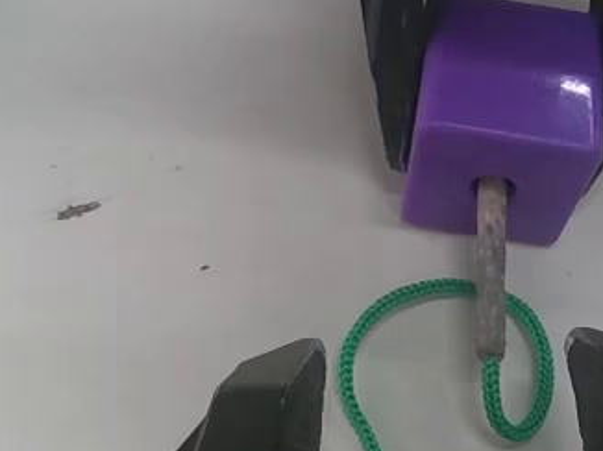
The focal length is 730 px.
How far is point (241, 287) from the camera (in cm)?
12.4
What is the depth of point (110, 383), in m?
0.115
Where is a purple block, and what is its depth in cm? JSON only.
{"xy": [513, 89], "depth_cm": 11.1}
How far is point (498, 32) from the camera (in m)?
0.116
